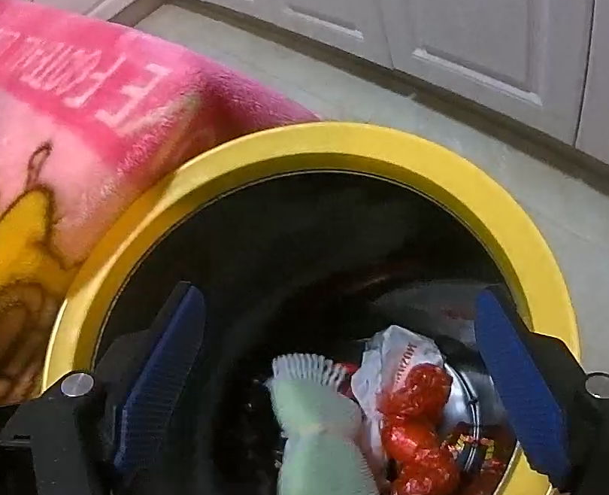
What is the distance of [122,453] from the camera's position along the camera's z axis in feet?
0.232

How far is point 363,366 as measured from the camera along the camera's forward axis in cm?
40.5

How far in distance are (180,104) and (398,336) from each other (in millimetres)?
259

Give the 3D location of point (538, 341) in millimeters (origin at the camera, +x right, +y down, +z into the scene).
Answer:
(50, 22, 90)

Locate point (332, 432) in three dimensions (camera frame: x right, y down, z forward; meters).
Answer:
(0.019, 0.144, 0.336)

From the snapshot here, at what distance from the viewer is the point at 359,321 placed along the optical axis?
1.339ft

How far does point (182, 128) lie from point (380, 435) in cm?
28.0

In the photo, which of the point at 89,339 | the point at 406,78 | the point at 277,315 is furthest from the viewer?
the point at 406,78

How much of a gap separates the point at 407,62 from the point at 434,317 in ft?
2.006

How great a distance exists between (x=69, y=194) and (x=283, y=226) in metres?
0.139

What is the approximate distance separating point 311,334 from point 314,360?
30 mm

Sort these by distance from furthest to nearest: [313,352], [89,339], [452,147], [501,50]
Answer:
[452,147]
[501,50]
[313,352]
[89,339]

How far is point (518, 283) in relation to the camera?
0.182 meters

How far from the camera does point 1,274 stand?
22.3 cm

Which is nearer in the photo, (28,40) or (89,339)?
(89,339)

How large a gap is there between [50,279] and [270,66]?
102.0cm

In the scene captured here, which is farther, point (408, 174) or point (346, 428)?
point (346, 428)

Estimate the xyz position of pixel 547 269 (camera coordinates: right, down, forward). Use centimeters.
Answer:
(9.9, 1.2, 17.2)

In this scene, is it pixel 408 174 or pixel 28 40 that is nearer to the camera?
pixel 408 174

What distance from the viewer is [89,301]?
0.832ft

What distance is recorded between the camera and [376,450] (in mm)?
359

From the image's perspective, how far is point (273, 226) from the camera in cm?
30.9

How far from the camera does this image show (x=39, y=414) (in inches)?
2.84
